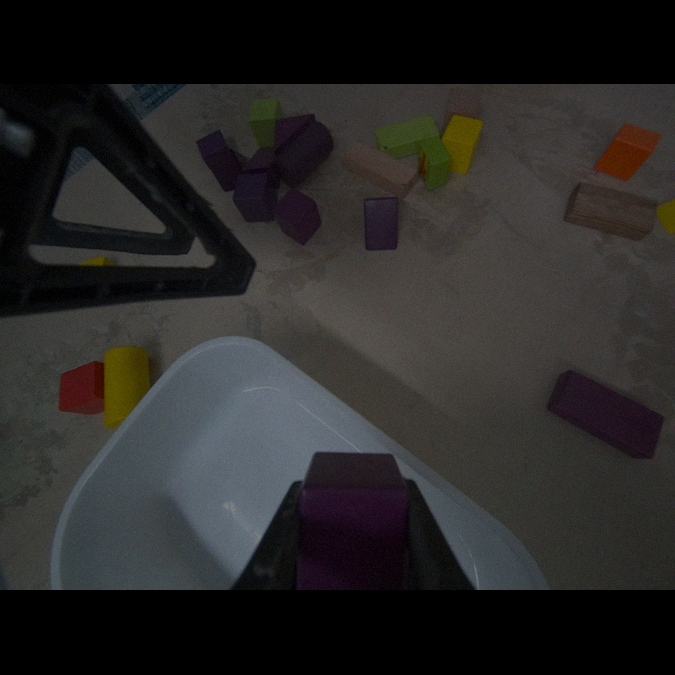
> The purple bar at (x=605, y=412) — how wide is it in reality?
3.2cm.
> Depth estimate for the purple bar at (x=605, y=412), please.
19.2cm.
